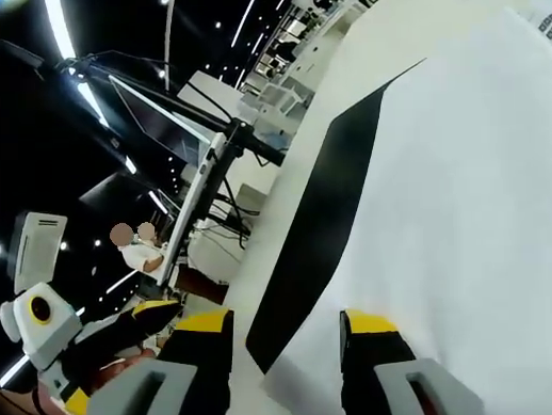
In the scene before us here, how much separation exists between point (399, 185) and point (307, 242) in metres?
0.10

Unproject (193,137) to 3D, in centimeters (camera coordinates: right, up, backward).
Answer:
(-13.1, 11.2, -33.0)

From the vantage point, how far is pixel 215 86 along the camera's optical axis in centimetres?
405.0

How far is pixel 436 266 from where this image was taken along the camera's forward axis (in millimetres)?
81

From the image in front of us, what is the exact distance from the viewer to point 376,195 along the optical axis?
0.15 m

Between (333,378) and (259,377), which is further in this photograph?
(259,377)

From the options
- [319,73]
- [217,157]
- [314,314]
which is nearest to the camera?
[314,314]

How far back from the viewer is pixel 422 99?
0.450ft

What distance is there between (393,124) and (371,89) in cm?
11.2

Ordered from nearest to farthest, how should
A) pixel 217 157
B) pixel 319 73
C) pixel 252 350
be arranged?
pixel 252 350 → pixel 217 157 → pixel 319 73

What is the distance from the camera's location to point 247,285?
0.970 feet

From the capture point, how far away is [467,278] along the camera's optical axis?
0.06 meters

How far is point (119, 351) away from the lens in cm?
14.0

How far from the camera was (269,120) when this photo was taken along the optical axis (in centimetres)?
340.2

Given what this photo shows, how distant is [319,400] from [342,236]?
0.12 metres

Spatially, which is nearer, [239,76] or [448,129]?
[448,129]

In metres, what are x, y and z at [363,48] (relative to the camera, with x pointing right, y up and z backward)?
(0.175, 0.327, -0.351)

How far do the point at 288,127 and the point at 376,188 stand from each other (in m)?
3.44

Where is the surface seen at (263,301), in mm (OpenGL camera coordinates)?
(-14, -101, -228)

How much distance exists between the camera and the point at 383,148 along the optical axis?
16.5 centimetres

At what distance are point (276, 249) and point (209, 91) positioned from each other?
4.65m

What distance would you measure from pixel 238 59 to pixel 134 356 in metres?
5.71

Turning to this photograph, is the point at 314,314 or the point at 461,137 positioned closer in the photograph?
the point at 461,137
